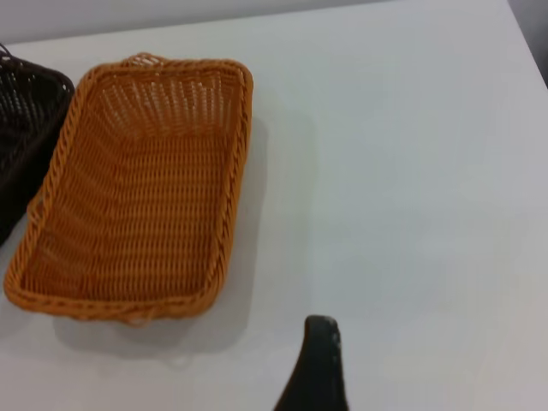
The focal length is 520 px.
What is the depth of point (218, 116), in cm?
63.0
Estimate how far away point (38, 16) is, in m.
0.80
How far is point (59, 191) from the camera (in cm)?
53.0
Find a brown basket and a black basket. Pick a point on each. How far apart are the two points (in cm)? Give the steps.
Brown basket: pixel (126, 243), depth ≈ 56.3 cm
Black basket: pixel (37, 93), depth ≈ 65.5 cm
Offset across the image ≈ 22.6 cm
Depth offset = 65.5 - 56.3 = 9.2 cm
Straight-line distance = √(offset across the image² + depth offset²) = √(22.6² + 9.2²) = 24.4 cm
